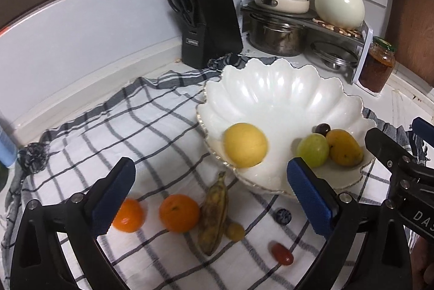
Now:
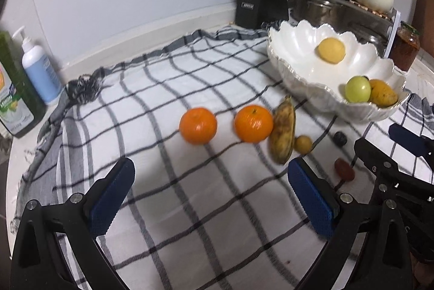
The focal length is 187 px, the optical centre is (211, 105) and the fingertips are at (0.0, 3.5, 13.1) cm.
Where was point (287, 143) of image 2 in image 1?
[212, 238]
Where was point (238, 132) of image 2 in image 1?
[164, 223]
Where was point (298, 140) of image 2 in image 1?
[229, 229]
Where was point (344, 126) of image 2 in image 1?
[289, 202]
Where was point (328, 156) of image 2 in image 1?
[266, 238]
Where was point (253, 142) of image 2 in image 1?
[180, 231]
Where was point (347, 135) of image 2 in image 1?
[292, 212]
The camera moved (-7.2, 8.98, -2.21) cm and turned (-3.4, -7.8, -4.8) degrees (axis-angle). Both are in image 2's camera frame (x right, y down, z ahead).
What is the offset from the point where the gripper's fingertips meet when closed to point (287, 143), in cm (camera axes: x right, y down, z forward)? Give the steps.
In image 1: (212, 238)
Lens distortion: too large to triangulate
Depth ≈ 19.1 cm
Right of the camera ≈ 8.5 cm
Down from the camera ≈ 4.2 cm
From the fingertips = (right, down, depth) − fingertips = (8.5, 4.2, 19.1) − (0.0, 3.5, 13.1) = (8.5, 0.7, 6.0) cm
Between the fingers? no
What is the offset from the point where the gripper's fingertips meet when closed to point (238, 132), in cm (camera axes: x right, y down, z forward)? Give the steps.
In image 1: (164, 223)
Lens distortion: too large to triangulate
Depth ≈ 21.4 cm
Right of the camera = (x − centre x) × depth / focal length = (238 − 211) × 21.4 / 187 = 3.1 cm
Down from the camera = (y − centre y) × depth / focal length = (132 − 105) × 21.4 / 187 = 3.1 cm
From the fingertips = (right, down, depth) − fingertips = (3.1, 3.1, 21.4) − (0.0, 3.5, 13.1) = (3.1, -0.4, 8.3) cm
Between the fingers? no
